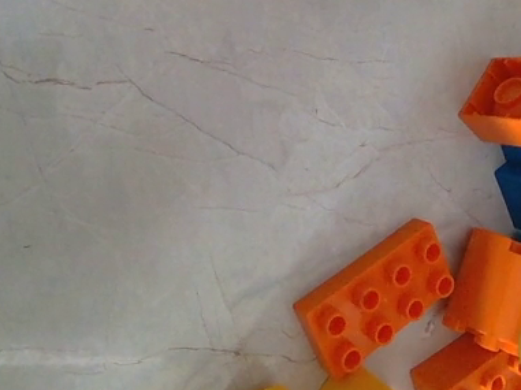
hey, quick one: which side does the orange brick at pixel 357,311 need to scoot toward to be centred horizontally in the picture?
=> Left
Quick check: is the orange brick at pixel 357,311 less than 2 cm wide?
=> Nope
